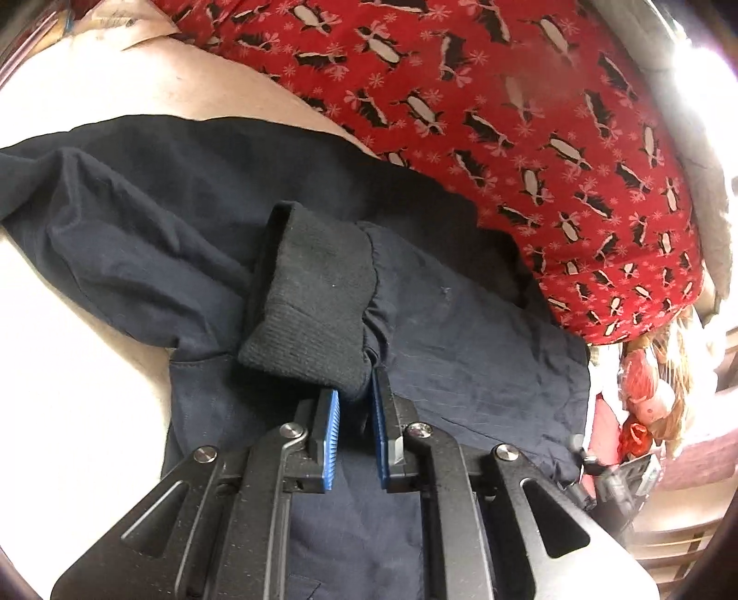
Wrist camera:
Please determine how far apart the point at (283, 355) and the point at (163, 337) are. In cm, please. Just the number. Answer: 6.5
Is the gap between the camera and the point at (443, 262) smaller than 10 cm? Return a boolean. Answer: false
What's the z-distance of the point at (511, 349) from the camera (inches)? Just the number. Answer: 9.4
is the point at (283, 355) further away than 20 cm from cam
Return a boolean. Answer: false
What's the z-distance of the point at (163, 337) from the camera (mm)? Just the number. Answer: 113
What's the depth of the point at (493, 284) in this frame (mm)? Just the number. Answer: 243
